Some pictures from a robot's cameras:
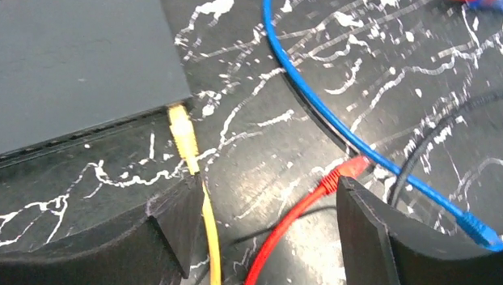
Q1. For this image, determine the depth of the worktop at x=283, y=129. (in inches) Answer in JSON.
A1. {"answer_in": 9.9}

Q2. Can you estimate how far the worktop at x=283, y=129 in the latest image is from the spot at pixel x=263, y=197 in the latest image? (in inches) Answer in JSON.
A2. {"answer_in": 2.0}

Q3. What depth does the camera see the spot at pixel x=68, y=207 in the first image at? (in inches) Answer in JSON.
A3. {"answer_in": 9.2}

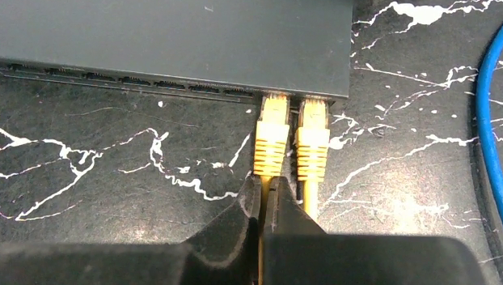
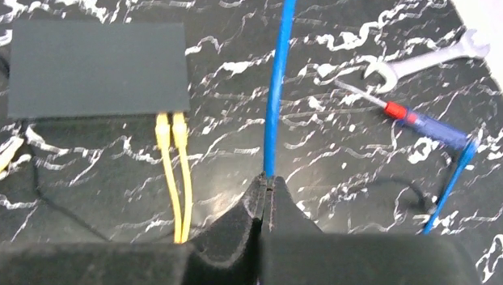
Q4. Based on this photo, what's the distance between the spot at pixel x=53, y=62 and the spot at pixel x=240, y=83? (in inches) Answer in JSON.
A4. {"answer_in": 7.3}

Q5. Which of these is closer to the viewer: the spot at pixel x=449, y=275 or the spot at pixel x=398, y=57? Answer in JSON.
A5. {"answer": "spot at pixel x=449, y=275"}

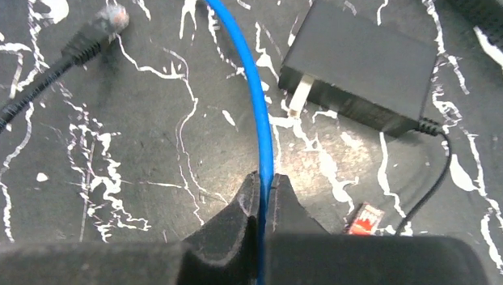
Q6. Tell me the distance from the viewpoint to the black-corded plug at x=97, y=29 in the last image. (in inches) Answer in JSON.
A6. {"answer_in": 7.5}

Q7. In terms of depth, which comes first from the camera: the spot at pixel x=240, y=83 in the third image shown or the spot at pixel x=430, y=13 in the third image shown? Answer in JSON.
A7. {"answer": "spot at pixel x=240, y=83 in the third image shown"}

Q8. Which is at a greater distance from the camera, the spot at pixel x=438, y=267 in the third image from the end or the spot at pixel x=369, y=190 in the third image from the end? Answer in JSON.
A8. {"answer": "spot at pixel x=369, y=190 in the third image from the end"}

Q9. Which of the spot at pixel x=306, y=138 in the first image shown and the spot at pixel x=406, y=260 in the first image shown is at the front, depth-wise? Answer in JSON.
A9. {"answer": "spot at pixel x=406, y=260 in the first image shown"}

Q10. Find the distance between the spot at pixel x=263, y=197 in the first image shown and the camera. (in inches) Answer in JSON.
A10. {"answer_in": 9.4}

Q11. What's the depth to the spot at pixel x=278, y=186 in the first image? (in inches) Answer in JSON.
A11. {"answer_in": 9.5}

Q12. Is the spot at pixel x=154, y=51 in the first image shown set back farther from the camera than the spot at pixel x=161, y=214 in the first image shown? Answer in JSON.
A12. {"answer": true}

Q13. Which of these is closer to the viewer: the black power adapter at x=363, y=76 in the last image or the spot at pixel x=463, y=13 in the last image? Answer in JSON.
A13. {"answer": "black power adapter at x=363, y=76 in the last image"}

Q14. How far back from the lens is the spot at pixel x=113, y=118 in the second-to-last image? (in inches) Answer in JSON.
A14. {"answer_in": 14.6}

